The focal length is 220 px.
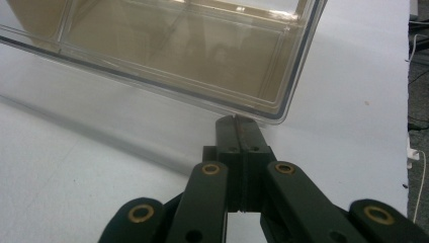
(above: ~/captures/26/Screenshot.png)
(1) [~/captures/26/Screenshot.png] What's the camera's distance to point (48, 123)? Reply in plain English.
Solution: 0.193 m from the camera.
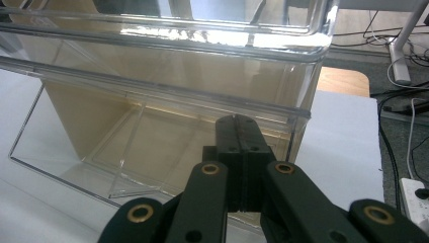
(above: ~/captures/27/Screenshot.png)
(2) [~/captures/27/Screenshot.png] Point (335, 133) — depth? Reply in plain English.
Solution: Around 0.290 m.
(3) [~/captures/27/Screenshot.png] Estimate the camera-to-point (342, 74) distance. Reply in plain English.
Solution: Point (342, 74) sits about 0.400 m away.
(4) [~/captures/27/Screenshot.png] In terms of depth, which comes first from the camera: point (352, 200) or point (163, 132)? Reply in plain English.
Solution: Point (352, 200), I think.
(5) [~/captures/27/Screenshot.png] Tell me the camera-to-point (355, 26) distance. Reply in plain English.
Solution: The camera is 1.748 m from point (355, 26).
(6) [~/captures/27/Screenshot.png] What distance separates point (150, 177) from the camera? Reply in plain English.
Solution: Around 0.273 m.
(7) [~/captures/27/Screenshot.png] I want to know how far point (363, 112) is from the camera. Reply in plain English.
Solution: It's roughly 0.310 m from the lens.
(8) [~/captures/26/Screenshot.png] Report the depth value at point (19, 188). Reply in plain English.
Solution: About 0.166 m.
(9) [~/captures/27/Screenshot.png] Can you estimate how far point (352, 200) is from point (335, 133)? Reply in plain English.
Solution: 0.090 m
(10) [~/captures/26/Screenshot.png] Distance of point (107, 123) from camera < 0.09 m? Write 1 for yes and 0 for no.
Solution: 0
